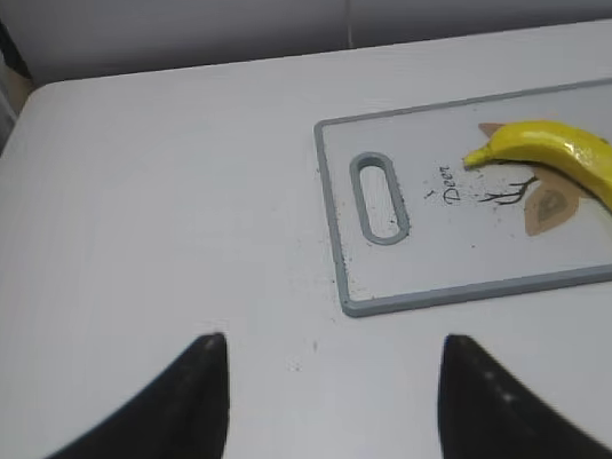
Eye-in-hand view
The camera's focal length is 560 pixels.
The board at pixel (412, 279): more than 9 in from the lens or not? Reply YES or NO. YES.
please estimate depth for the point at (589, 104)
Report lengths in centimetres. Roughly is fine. 54 cm.
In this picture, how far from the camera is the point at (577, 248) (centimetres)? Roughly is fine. 44 cm.
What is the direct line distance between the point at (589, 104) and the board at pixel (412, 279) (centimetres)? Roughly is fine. 27 cm.
